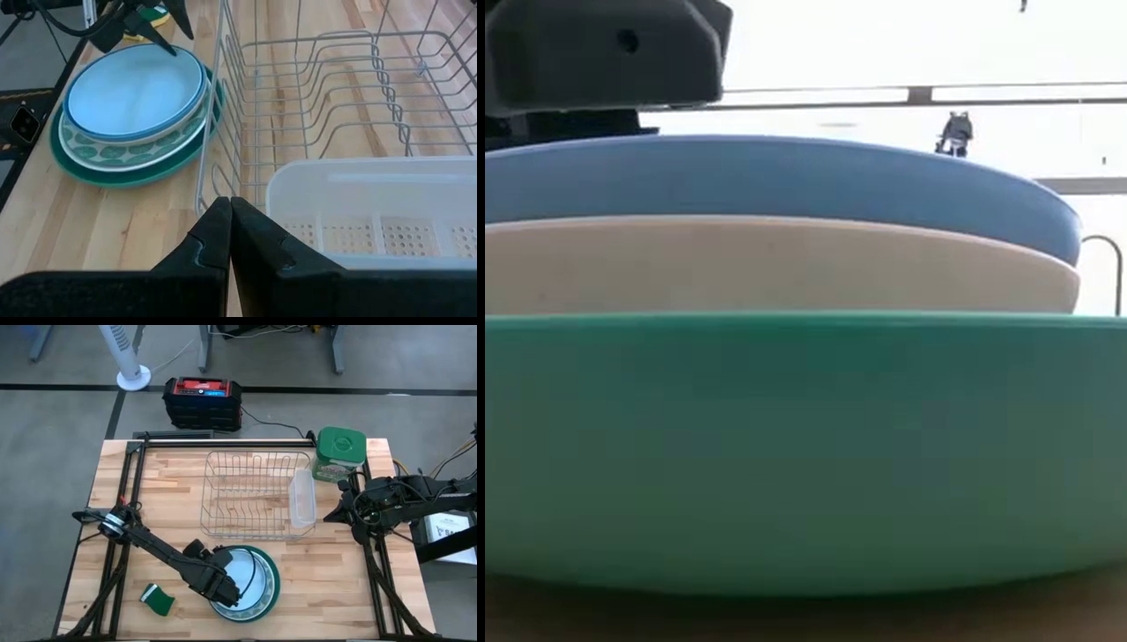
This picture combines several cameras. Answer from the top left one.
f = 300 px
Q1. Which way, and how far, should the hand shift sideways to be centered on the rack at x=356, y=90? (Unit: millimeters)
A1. 198 millimetres to the right.

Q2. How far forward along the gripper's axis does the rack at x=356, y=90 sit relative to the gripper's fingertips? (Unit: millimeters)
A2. 337 millimetres.

